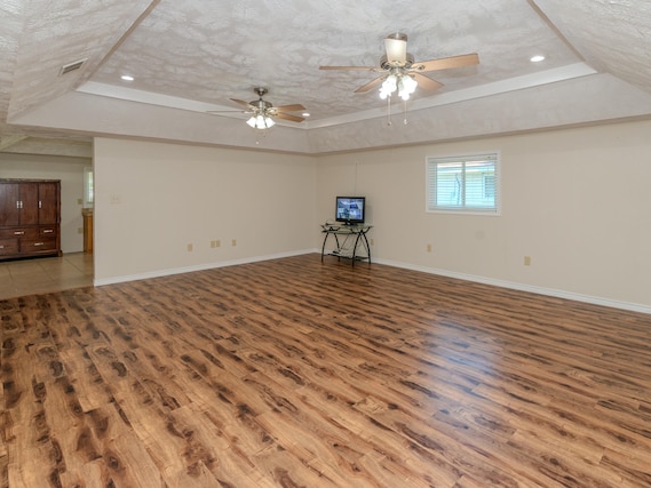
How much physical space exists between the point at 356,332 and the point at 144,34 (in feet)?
10.9

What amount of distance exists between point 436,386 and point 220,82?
13.1ft

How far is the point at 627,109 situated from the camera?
163 inches

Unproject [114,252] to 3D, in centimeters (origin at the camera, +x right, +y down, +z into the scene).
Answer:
(-330, 13, 577)

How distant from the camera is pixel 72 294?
5.07 metres

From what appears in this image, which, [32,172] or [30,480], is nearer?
[30,480]

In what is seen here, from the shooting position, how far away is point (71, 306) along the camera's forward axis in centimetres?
450

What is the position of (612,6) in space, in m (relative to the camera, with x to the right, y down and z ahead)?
(1.66, -1.37, 2.25)

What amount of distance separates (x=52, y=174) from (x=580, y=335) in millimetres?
9972

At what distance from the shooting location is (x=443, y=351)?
11.0 feet

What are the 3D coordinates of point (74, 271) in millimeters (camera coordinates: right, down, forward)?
(-4488, 492, 6572)

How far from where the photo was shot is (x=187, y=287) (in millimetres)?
5524

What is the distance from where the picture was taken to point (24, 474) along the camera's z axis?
69.9 inches

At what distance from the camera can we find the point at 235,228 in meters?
7.30

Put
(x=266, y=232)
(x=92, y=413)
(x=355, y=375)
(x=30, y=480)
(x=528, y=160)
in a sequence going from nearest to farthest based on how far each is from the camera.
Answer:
(x=30, y=480)
(x=92, y=413)
(x=355, y=375)
(x=528, y=160)
(x=266, y=232)

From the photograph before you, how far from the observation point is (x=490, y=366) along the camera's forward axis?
3.09 m

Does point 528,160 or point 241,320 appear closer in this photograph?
point 241,320

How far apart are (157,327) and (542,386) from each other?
137 inches

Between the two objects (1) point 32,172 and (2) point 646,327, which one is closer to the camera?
(2) point 646,327

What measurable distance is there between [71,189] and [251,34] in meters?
7.46

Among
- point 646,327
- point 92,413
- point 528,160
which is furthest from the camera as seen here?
point 528,160

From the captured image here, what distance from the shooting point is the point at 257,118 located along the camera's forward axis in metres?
4.59

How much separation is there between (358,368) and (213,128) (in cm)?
457
